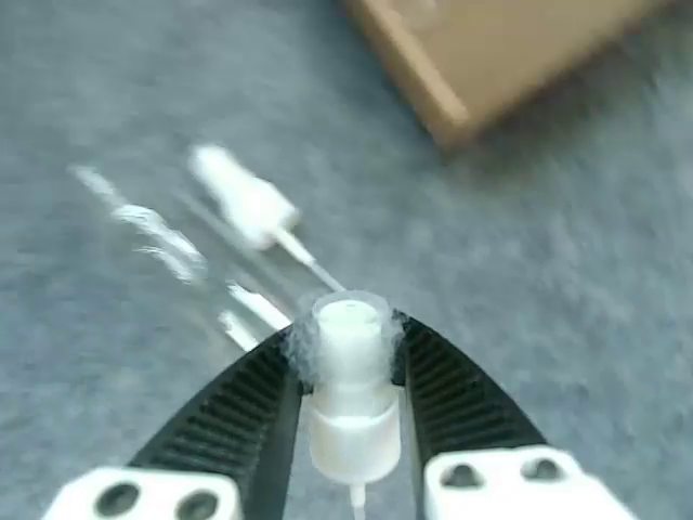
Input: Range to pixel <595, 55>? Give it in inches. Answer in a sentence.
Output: Pixel <595, 55> has a depth from the camera of 7.4 inches.
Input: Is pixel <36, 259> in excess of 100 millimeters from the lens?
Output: Yes.
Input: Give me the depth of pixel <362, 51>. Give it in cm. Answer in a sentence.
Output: Pixel <362, 51> lies at roughly 19.5 centimeters from the camera.
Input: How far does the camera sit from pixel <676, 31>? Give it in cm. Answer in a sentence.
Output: The depth of pixel <676, 31> is 18.4 centimeters.
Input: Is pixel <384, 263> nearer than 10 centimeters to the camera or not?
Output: No.
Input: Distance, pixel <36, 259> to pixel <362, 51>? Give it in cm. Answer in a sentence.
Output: A straight line from pixel <36, 259> to pixel <362, 51> would be 16.3 centimeters long.
